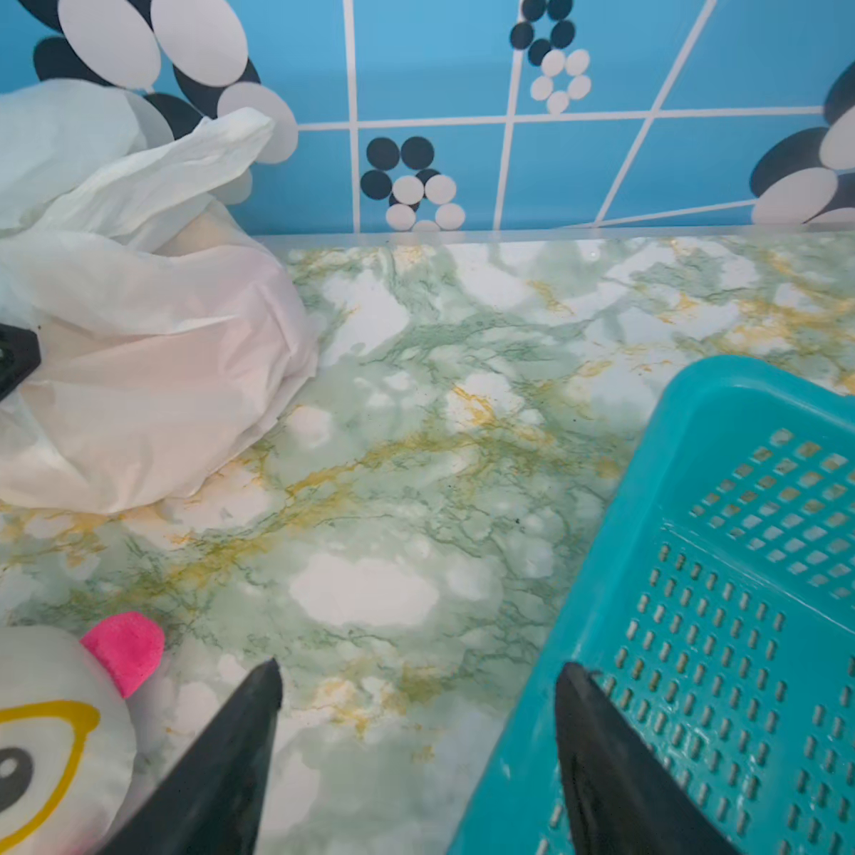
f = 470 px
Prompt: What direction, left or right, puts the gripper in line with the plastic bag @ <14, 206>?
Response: left

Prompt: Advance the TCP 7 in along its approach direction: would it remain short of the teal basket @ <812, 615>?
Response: No.

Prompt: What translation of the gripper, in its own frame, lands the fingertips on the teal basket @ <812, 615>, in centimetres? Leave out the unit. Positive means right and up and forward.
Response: 21.3, -11.7, 11.7

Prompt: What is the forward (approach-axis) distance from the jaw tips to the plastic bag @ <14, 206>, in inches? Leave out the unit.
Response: 6.4

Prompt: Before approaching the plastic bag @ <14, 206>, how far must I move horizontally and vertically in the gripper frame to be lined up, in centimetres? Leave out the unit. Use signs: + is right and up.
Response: -17.2, 7.0

